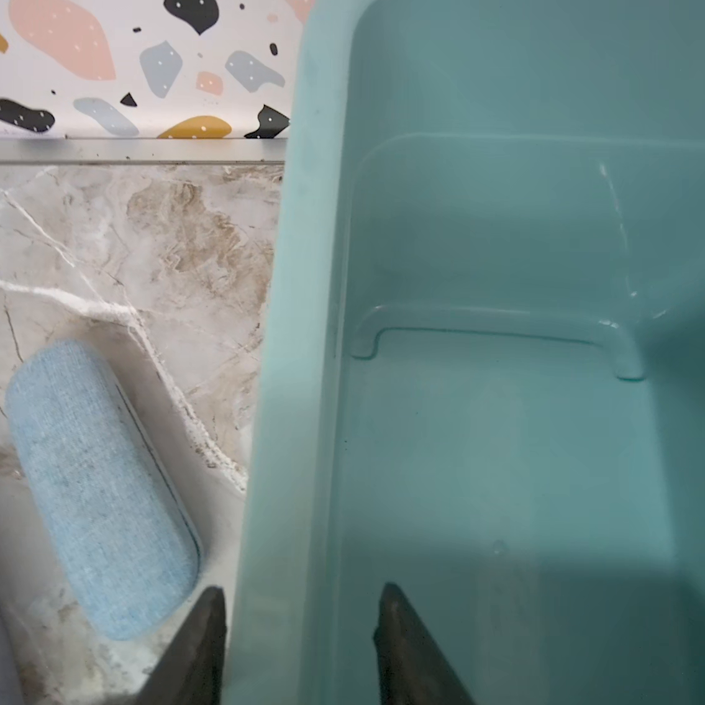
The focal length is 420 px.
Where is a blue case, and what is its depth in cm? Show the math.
Position in the image: (102, 491)
Edges: (32, 355), (164, 620)
Size in pixels = sqrt((164 - 32)**2 + (620 - 355)**2) = 296 px
Actual size ~ 15.4 cm
Distance from the camera = focal length * actual size / size in pixels = 420 * 15.4 / 296 = 21.9 cm
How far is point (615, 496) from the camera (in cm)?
21.6
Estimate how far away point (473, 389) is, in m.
0.232
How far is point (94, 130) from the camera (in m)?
0.334
